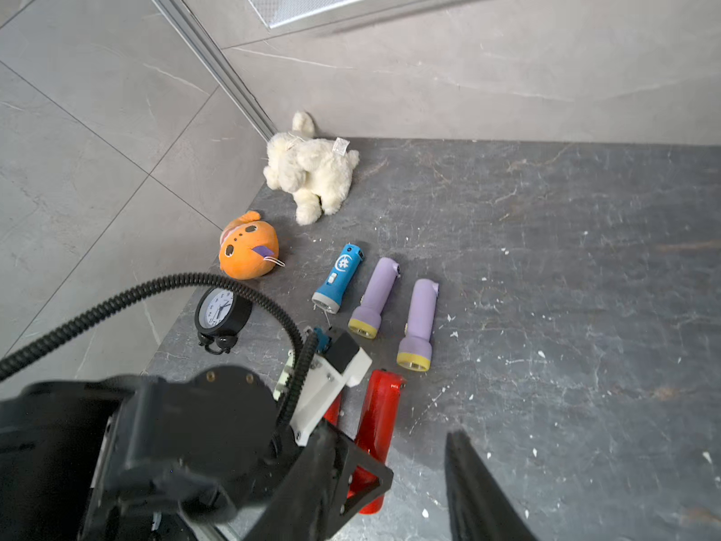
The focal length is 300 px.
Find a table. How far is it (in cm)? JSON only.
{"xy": [630, 281], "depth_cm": 37.9}
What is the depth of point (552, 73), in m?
0.429
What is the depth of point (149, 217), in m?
0.666
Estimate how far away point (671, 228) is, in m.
0.388
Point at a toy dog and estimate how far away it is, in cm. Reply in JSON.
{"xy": [309, 169], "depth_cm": 57.6}
